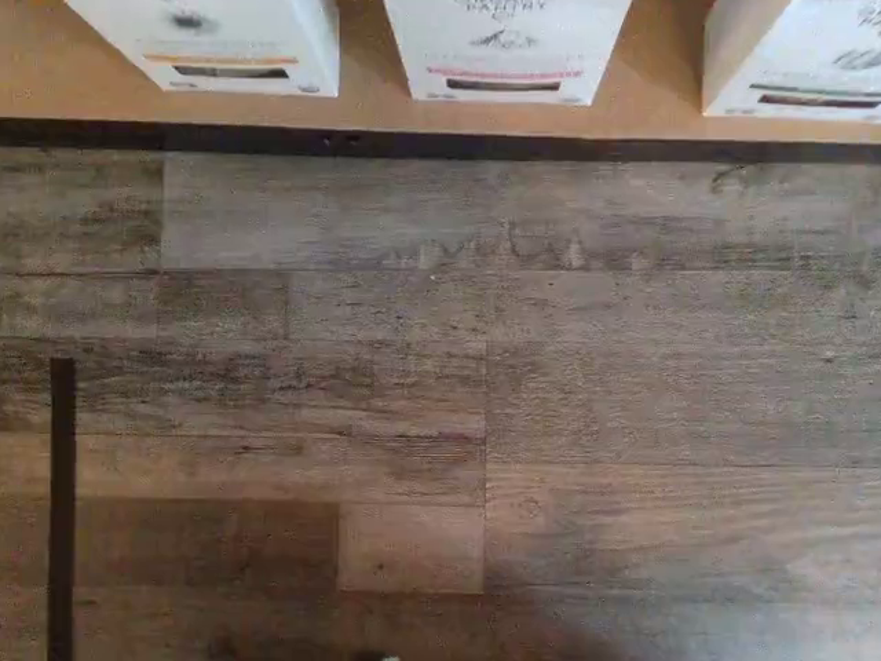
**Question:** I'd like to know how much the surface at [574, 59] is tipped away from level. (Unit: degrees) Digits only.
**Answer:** 89

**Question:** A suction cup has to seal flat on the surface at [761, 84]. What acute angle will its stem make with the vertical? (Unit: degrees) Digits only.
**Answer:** 87

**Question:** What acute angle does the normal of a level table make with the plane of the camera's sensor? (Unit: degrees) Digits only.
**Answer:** 85

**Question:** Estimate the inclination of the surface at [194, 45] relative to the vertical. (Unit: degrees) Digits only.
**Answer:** 0

